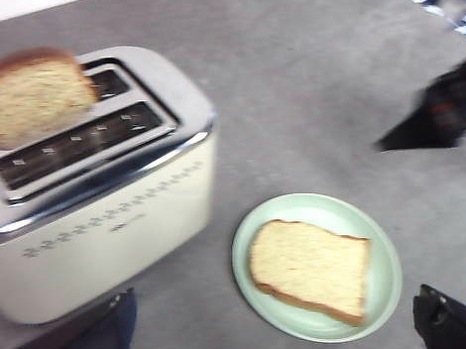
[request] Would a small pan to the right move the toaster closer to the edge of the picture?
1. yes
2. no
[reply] 1.
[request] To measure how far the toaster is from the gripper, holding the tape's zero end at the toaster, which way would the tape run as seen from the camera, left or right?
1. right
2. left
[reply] 1.
